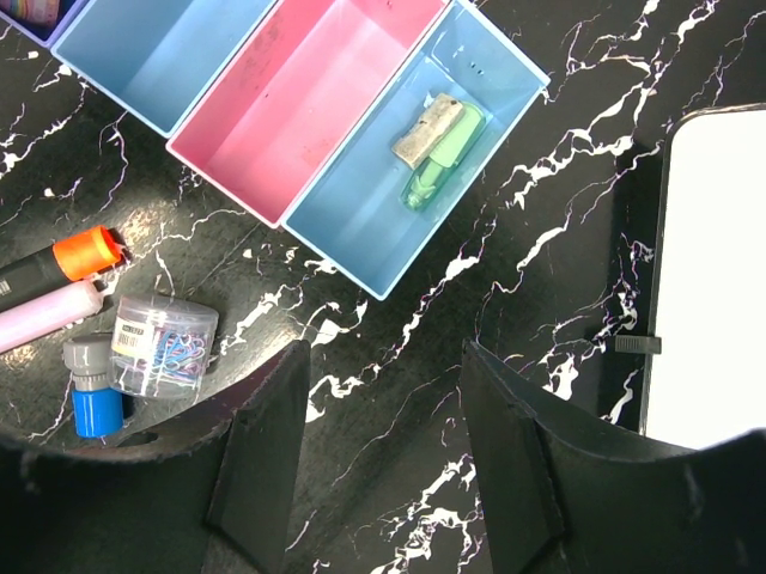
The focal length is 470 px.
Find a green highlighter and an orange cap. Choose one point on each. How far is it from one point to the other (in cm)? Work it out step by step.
Green highlighter: at (450, 150), depth ≈ 32.6 cm
Orange cap: at (86, 254), depth ≈ 30.3 cm
Offset across the image ≈ 25.1 cm
Depth offset = 32.6 − 30.3 = 2.3 cm
Distance = √(offset across the image² + depth offset²) = √(25.1² + 2.3²) = 25.2 cm
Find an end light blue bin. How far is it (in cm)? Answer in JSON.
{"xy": [352, 218], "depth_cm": 33.7}
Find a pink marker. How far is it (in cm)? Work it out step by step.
Position in the image: (76, 301)
Edges: (40, 296), (54, 331)
Span in the image = √((54 − 40)² + (331 − 296)²) = 38 px
Physical span ≈ 2.4 cm
Depth = focal length × physical span / span in the image = 470 × 2.4 / 38 = 29.7 cm
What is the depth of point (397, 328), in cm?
35.1
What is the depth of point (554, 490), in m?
0.07
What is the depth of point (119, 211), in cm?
31.9
